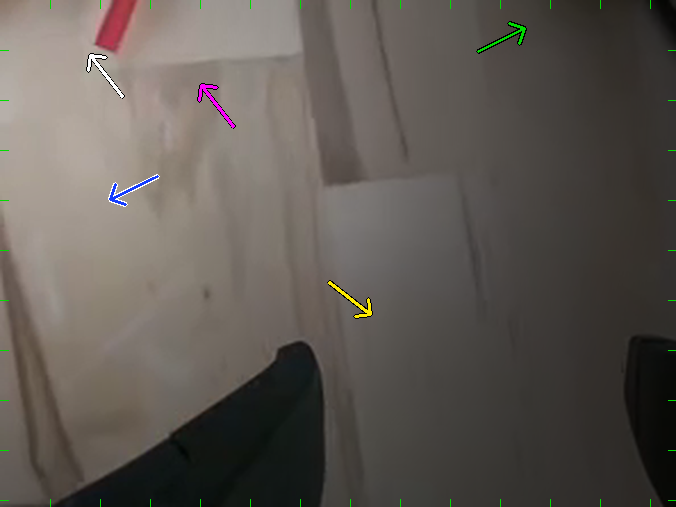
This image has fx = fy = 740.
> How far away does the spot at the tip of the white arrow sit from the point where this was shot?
That's 16.3 centimeters.
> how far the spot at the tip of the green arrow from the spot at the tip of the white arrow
~10.2 centimeters
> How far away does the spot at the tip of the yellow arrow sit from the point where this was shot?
Close to 17.5 centimeters.
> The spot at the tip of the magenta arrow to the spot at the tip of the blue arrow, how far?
Best guess: 3.2 centimeters.
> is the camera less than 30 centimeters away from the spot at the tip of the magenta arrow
yep
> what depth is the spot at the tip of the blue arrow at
The camera is 16.5 centimeters from the spot at the tip of the blue arrow.
